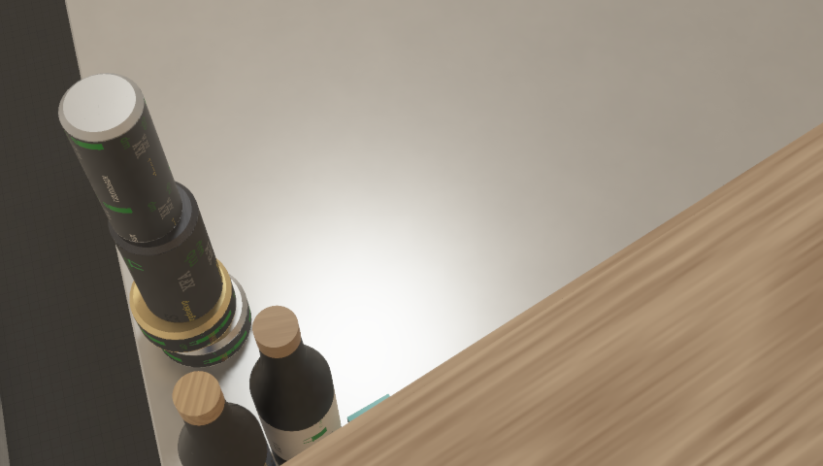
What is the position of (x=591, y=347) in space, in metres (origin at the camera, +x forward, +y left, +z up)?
(0.411, -0.070, -0.044)

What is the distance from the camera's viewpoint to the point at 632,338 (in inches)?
16.24

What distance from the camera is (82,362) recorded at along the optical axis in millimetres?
1820

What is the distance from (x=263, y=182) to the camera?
1.019m

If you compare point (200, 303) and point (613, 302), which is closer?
point (613, 302)

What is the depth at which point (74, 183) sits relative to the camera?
2.003 metres

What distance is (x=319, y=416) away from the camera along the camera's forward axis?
30.32 inches

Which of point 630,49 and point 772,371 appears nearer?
point 772,371

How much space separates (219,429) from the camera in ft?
2.263

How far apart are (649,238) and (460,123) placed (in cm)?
62.8

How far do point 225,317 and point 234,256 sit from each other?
0.107 meters

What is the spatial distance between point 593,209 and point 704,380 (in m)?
0.605

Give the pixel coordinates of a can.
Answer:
[121, 155]

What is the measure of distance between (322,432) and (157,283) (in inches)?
6.60

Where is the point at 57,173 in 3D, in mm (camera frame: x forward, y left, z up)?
(2015, 671, 113)

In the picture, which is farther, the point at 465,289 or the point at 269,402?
the point at 465,289

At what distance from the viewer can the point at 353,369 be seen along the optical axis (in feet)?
3.022

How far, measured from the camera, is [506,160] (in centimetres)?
102.9
